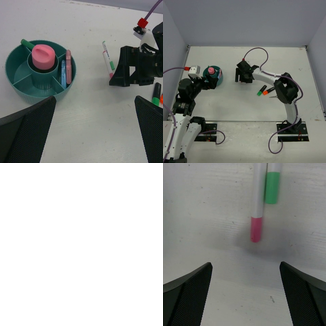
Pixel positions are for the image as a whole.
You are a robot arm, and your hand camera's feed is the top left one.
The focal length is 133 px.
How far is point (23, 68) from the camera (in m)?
0.349
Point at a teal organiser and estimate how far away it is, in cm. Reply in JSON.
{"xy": [14, 86], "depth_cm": 25.8}
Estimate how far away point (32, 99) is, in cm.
27.6
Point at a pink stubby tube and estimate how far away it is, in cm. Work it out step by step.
Location: (43, 56)
Endpoints: (43, 44), (43, 69)
Size in the image = 69 - 44 = 25 px
Actual size ≈ 4.8 cm
Depth = focal length × actual size / size in the image = 133 × 4.8 / 25 = 25.5 cm
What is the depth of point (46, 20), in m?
0.467
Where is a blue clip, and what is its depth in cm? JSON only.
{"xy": [63, 74], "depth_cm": 32.3}
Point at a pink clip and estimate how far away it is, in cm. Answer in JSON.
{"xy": [68, 66], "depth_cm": 32.1}
